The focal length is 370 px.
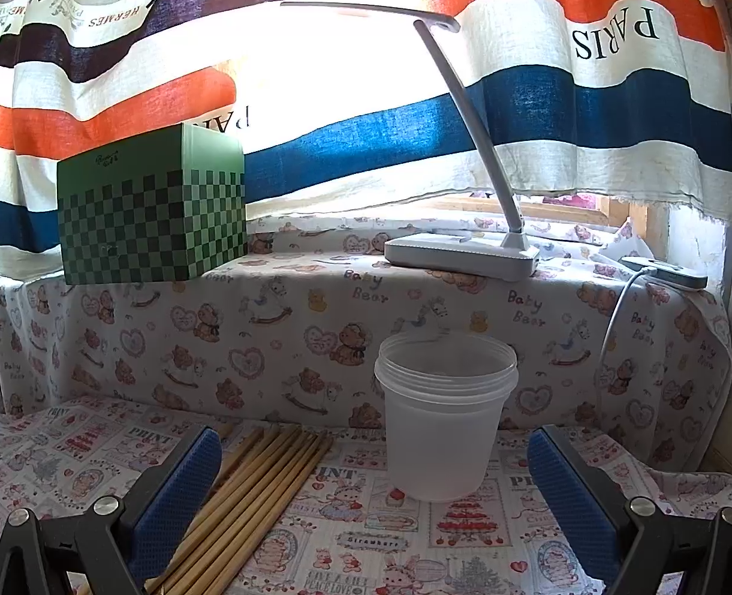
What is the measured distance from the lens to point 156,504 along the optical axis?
0.06m

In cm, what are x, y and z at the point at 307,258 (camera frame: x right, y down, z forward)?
(-5.9, -3.9, 36.3)

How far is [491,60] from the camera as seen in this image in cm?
25.4

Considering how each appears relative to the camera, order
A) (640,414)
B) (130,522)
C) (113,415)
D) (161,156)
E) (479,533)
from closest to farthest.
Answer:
(130,522) < (479,533) < (161,156) < (640,414) < (113,415)

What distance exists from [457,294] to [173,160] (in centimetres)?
25.6

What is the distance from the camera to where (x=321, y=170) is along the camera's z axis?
389 millimetres

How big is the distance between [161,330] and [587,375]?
1.328ft

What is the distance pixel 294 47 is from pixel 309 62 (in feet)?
0.12

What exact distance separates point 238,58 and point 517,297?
41.6 centimetres

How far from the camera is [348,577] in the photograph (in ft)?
0.54

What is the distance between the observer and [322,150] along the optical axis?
0.38 m

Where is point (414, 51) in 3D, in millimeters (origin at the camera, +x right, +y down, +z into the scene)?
(49, -262, 326)

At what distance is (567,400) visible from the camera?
298 millimetres

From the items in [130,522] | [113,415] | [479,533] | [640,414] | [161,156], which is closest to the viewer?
[130,522]

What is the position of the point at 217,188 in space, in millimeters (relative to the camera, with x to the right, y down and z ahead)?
(-142, -106, 324)

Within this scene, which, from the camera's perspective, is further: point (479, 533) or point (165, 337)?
point (165, 337)

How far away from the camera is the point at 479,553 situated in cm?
17.8

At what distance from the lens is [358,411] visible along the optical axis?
1.050 ft

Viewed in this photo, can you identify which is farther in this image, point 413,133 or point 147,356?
point 413,133

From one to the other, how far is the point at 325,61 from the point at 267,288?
0.27m

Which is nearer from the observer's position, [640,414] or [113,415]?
[640,414]

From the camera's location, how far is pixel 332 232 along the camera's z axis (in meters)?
0.40

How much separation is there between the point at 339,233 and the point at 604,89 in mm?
324
